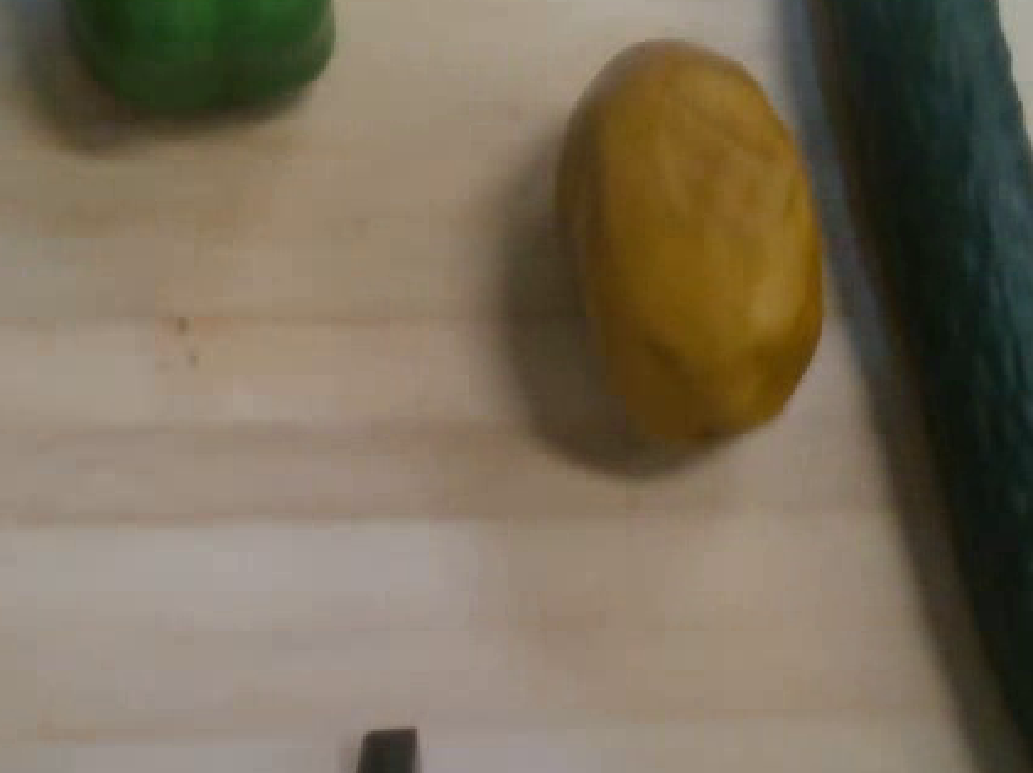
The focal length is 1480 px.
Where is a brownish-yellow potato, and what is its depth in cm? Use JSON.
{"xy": [690, 239], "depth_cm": 31.2}
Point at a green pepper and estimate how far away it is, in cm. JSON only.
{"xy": [195, 11], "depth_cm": 32.3}
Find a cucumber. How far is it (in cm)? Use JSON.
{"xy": [982, 342], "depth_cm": 33.7}
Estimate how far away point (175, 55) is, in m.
0.330
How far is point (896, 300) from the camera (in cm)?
35.8
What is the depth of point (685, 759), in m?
0.343
